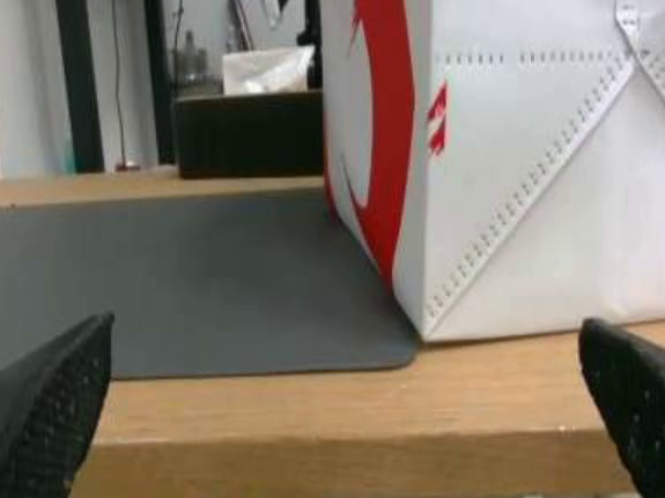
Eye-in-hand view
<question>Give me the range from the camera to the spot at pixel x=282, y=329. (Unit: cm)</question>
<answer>29.0 cm</answer>
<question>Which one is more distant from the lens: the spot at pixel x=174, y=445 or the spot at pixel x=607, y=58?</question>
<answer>The spot at pixel x=607, y=58</answer>
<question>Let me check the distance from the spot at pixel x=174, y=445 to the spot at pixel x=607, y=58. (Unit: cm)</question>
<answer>21.9 cm</answer>
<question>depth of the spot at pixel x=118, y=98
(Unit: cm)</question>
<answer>118.1 cm</answer>
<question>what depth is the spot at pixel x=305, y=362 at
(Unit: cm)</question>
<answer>25.6 cm</answer>
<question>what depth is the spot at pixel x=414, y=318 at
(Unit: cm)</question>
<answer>26.8 cm</answer>
